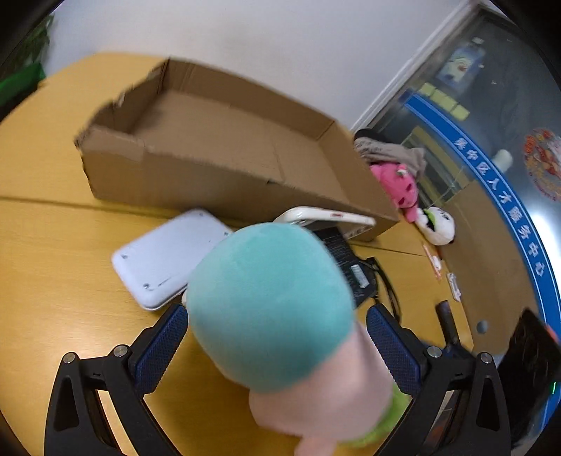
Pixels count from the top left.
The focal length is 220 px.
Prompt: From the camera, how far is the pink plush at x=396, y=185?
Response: It's 575 mm away.

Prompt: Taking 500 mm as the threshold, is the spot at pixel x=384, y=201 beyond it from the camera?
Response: no

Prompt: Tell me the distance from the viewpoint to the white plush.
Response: It's 616 mm away.

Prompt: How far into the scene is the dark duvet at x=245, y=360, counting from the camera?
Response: I don't see any dark duvet in this image.

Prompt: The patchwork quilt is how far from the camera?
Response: I don't see the patchwork quilt anywhere in the frame.

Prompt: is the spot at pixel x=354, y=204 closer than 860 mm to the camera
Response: yes

